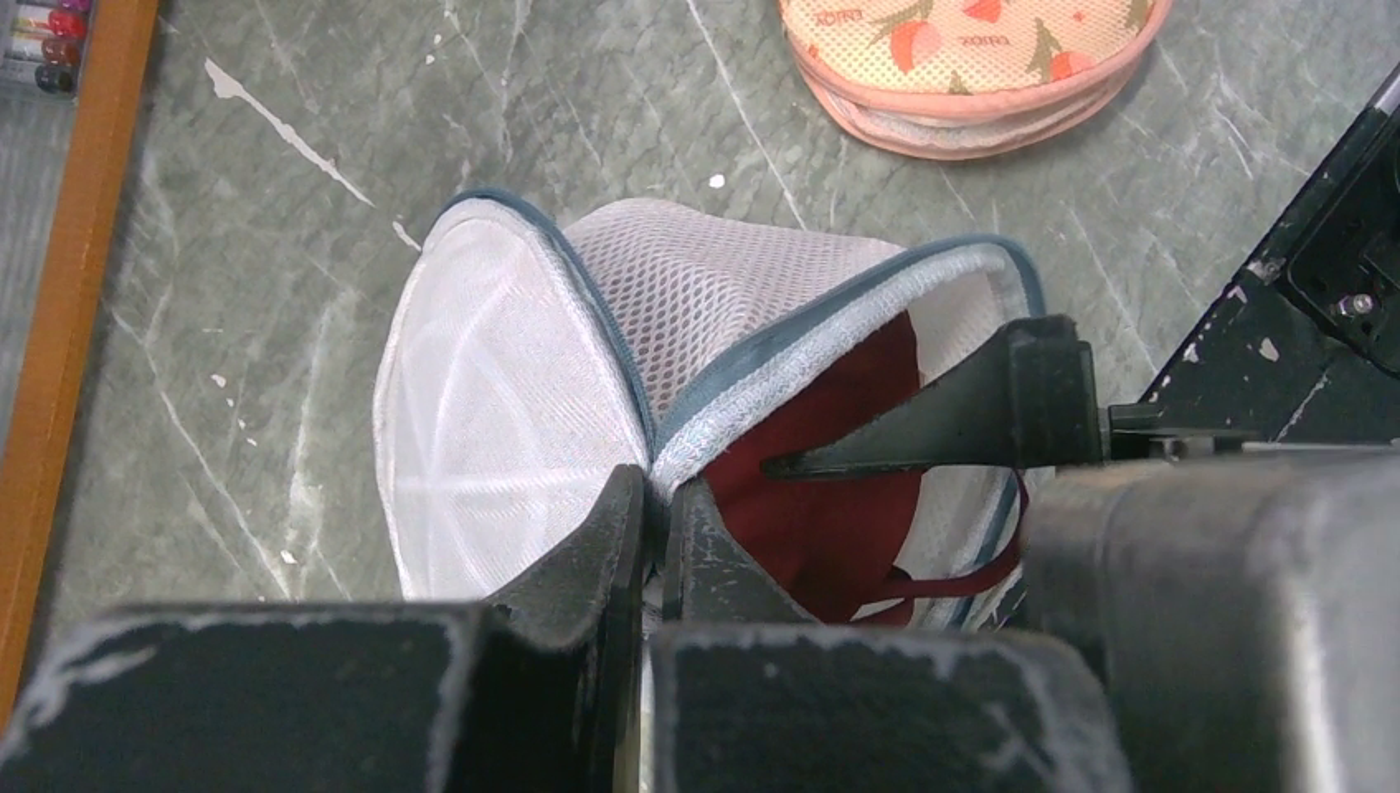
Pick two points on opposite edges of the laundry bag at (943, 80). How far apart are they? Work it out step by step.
Real size ≈ 14.3 cm
Opposite edges: (806, 80), (1126, 80)
Size in the image = 1126 - 806 = 320 px
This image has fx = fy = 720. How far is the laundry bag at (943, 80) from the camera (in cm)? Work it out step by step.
Distance = focal length × real size / size in the image = 720 × 14.3 / 320 = 32.2 cm
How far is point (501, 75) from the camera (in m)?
0.332
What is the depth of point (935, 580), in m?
0.243
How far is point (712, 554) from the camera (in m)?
0.097
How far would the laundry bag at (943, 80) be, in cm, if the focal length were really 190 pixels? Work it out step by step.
Distance = focal length × real size / size in the image = 190 × 14.3 / 320 = 8.5 cm
